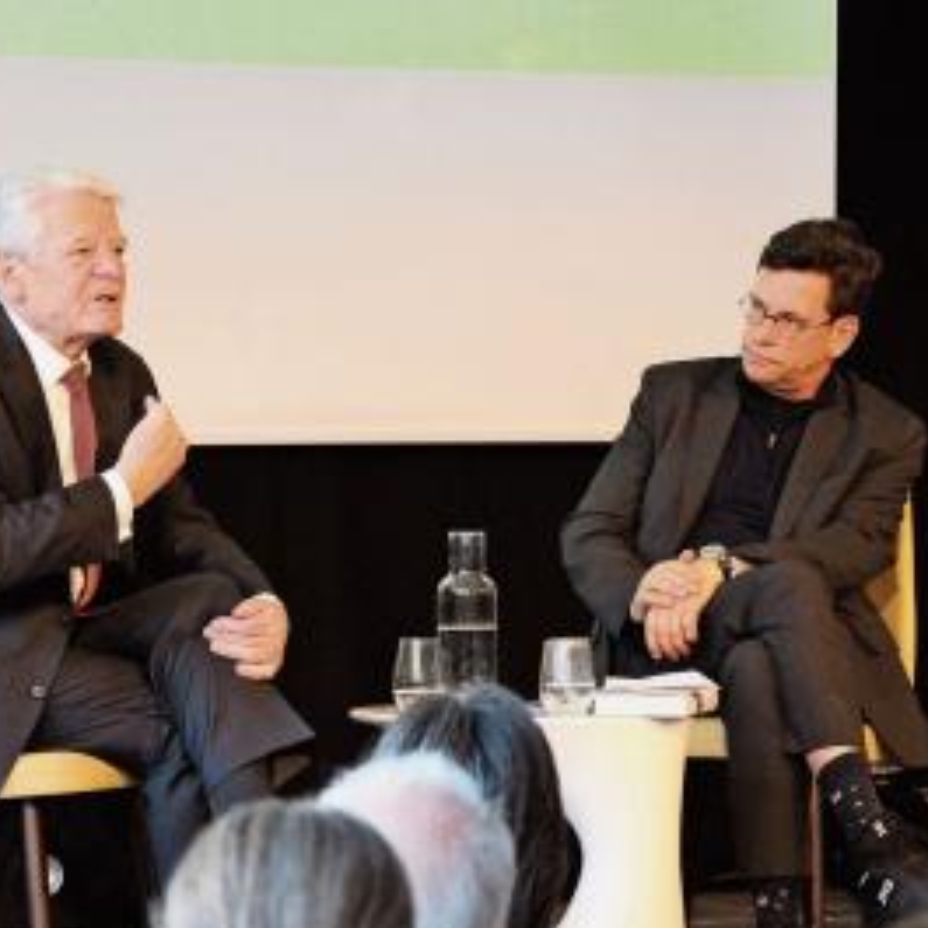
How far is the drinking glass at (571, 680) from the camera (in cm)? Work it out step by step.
Edges: (568, 636), (568, 714)
Real size: about 11.1 cm
Apparent size = 714 - 636 = 78 px
Focal length: about 4430 px
Distance from the camera = focal length * real size / apparent size = 4430 * 11.1 / 78 = 630.4 cm
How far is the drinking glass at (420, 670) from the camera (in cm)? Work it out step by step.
Edges: (404, 636), (404, 711)
Real size: about 10.8 cm
Apparent size = 711 - 636 = 75 px
Distance from the camera = focal length * real size / apparent size = 4430 * 10.8 / 75 = 637.9 cm
